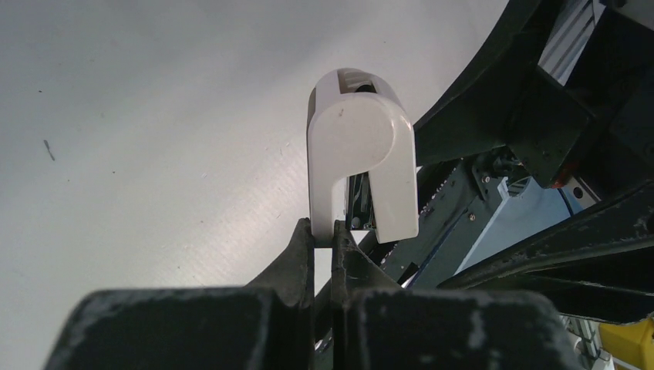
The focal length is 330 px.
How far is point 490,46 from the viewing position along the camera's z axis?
0.164 metres

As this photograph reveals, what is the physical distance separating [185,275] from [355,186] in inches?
7.44

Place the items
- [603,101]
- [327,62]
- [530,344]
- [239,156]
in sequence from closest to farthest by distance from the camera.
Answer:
[530,344]
[603,101]
[239,156]
[327,62]

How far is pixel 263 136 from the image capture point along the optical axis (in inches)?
10.54

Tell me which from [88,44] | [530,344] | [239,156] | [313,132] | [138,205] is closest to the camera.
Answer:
[530,344]

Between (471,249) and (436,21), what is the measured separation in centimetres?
29.4

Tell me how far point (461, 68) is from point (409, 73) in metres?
0.090

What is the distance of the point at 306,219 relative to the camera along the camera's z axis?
140 millimetres

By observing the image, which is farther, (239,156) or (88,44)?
(239,156)

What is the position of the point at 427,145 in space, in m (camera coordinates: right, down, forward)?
(0.056, -0.024, 0.190)

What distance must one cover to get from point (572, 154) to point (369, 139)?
0.119m

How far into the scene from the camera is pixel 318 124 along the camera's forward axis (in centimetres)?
9.4

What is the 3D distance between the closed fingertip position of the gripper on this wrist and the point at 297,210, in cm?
14.9

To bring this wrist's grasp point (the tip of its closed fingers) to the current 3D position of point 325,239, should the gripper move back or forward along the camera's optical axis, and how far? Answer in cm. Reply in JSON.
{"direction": "back", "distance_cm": 3.2}

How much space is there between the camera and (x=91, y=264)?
0.215m

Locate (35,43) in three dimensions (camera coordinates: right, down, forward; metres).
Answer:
(-0.164, -0.080, 0.183)

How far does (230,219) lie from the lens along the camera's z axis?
0.263 metres

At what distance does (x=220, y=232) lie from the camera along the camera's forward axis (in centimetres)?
26.0

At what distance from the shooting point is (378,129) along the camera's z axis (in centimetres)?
9.7

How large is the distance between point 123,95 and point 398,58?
0.247m

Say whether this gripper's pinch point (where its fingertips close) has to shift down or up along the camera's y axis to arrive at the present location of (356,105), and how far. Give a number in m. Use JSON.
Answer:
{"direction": "up", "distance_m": 0.040}

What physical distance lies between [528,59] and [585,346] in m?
0.884

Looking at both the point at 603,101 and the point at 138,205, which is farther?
the point at 138,205

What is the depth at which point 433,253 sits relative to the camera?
1.346ft

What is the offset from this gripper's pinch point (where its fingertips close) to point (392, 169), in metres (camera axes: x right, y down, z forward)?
(0.022, -0.023, -0.042)

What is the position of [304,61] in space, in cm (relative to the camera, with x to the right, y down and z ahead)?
(-2.1, -10.6, 27.7)

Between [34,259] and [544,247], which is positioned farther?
[34,259]
